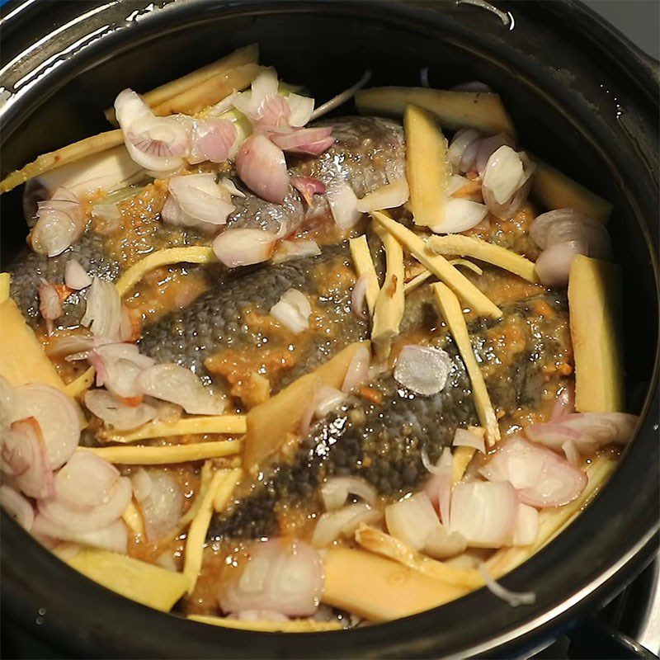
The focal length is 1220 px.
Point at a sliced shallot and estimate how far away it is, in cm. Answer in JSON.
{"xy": [274, 579], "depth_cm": 33.5}
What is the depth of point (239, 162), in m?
0.400
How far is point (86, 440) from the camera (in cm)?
35.9
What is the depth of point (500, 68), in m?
0.386
